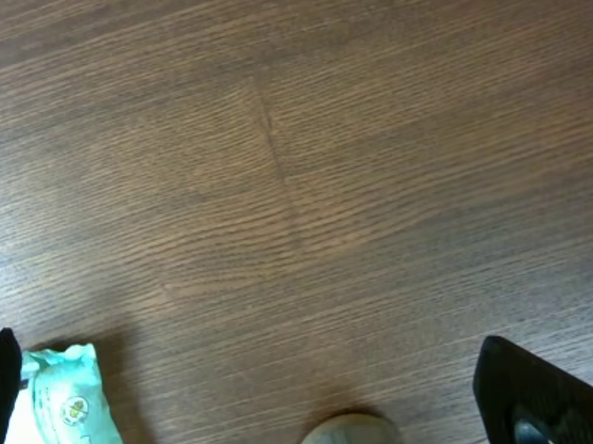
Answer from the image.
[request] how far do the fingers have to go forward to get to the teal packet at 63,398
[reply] 3.3 in
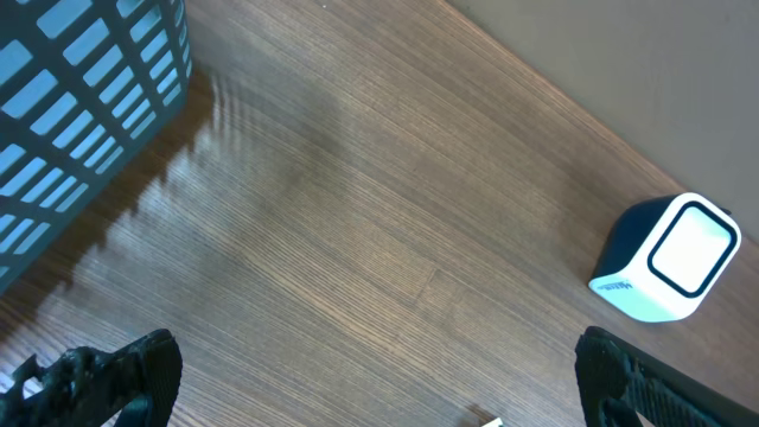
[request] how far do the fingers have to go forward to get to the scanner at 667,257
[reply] 9.9 in
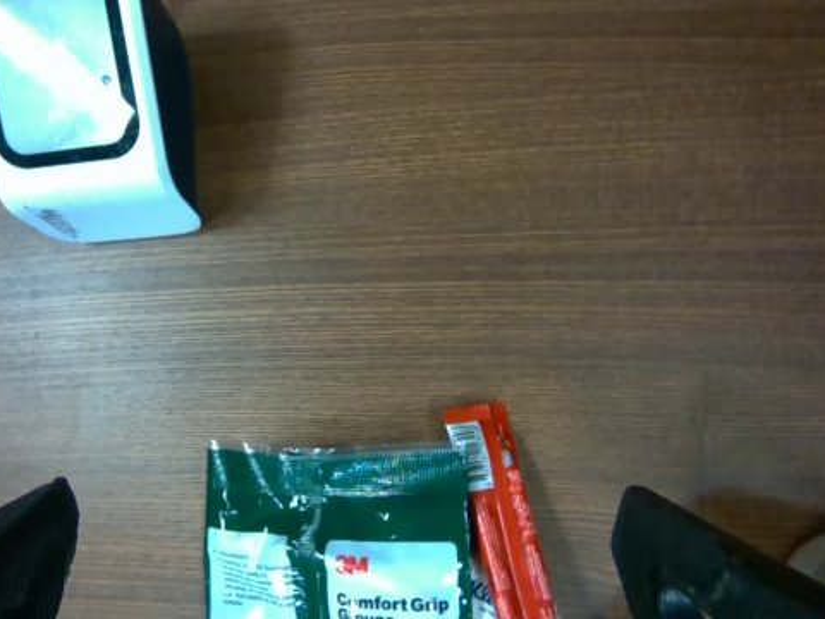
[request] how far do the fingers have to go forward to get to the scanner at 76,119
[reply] 7.4 in
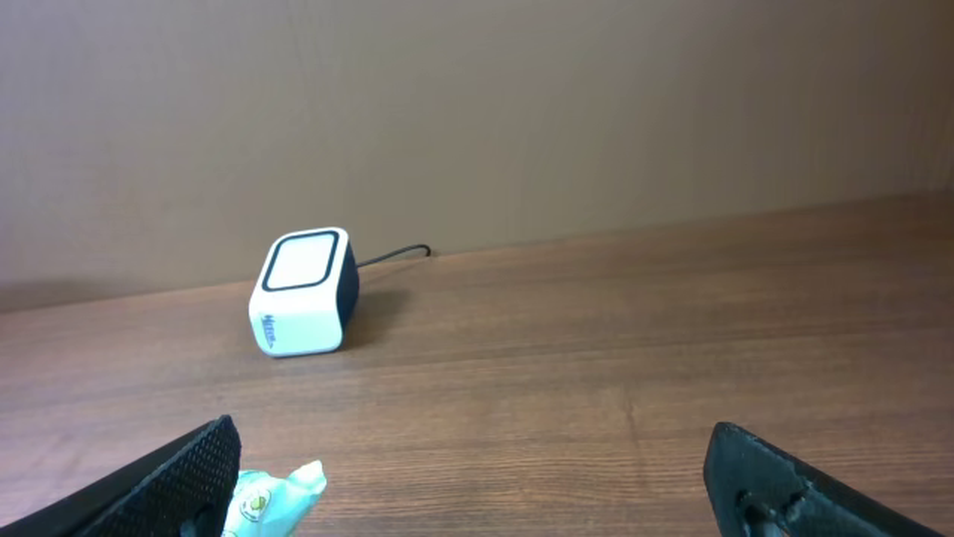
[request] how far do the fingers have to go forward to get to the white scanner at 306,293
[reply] 13.2 in
